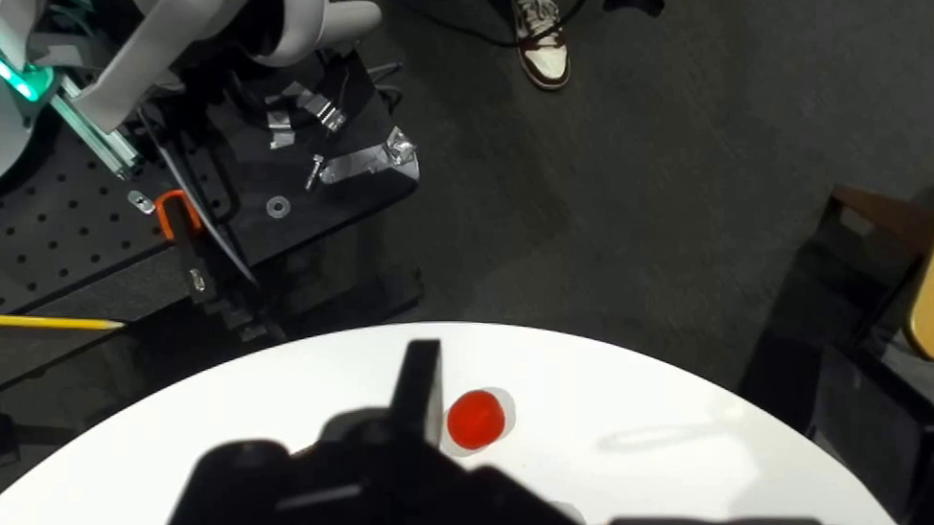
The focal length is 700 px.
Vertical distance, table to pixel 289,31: 3.9 inches.
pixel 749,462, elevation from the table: 0.0 inches.
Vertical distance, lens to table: 22.7 inches.
